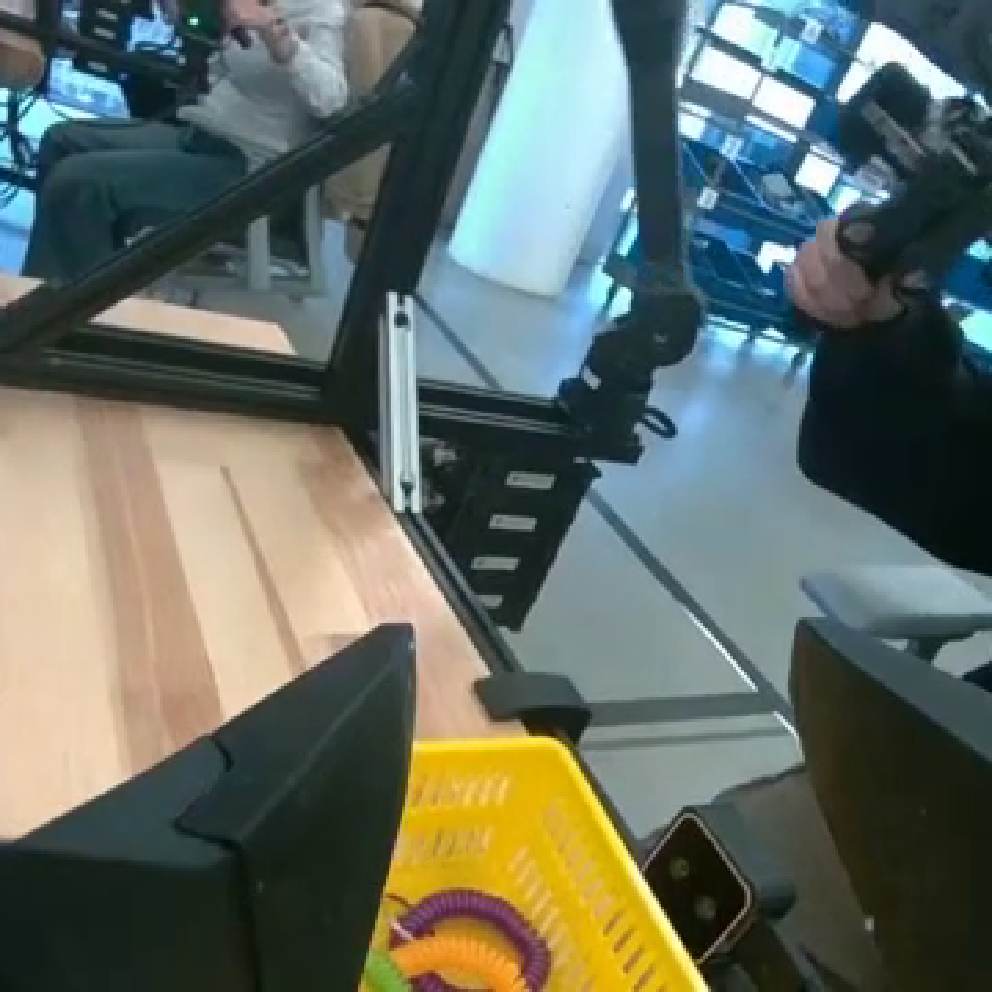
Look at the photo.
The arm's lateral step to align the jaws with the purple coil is 38 millimeters left.
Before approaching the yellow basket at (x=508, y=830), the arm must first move 21 millimeters left and 182 millimeters down.
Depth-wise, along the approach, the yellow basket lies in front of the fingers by 186 millimeters.
